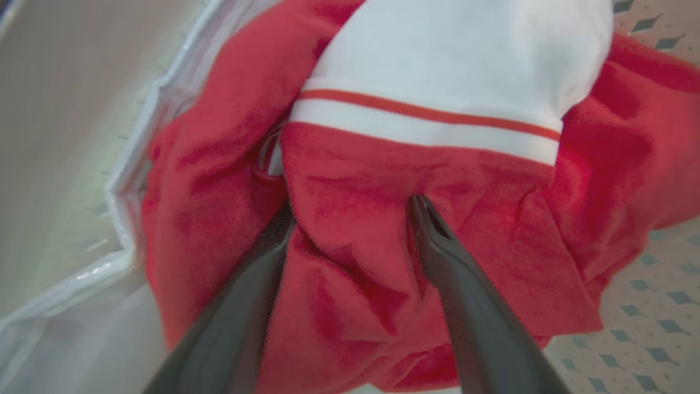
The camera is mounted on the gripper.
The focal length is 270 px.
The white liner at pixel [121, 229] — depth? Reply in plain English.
From where the picture was taken, the white liner at pixel [121, 229] is about 111 mm away.
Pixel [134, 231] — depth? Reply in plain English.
From where the picture was taken, pixel [134, 231] is about 112 mm away.
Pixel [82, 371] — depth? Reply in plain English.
From where the picture was taken, pixel [82, 371] is about 104 mm away.
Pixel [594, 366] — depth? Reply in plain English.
From where the picture was taken, pixel [594, 366] is about 109 mm away.
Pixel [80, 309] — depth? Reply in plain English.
From where the picture was taken, pixel [80, 309] is about 106 mm away.
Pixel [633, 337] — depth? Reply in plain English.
From where the picture was taken, pixel [633, 337] is about 101 mm away.
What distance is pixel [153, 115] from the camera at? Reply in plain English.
The estimated depth of pixel [153, 115] from the camera is 116 mm.
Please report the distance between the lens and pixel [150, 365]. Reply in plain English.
From where the picture was taken, pixel [150, 365] is about 131 mm away.
